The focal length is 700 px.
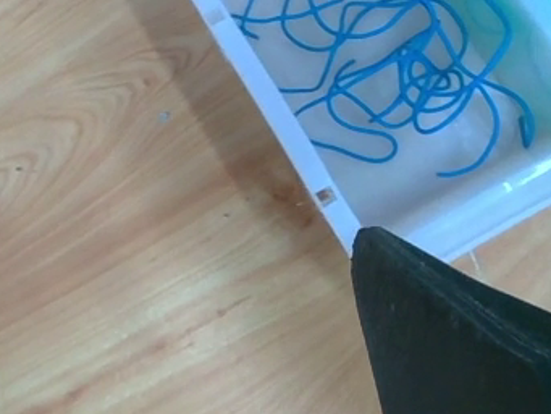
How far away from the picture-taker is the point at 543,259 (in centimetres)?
37.2

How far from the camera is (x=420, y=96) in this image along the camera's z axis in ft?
1.189

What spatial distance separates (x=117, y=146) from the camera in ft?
1.218

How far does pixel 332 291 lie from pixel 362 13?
0.143 meters

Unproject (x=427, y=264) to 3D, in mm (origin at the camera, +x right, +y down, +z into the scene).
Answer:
(25, 9, 124)

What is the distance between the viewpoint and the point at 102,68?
1.212 ft

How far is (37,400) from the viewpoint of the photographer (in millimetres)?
375

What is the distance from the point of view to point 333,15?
0.363 metres

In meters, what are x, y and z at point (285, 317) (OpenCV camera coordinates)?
(0.003, 0.057, 0.374)

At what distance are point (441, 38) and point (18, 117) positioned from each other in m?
0.227

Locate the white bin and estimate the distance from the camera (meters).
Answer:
[254, 91], 0.292 meters

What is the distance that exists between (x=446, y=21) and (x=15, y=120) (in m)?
0.233

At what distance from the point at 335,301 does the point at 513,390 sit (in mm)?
284

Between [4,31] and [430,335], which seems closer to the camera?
[430,335]

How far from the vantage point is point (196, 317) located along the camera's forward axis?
37.4 centimetres

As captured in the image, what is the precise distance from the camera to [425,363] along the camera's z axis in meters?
0.117
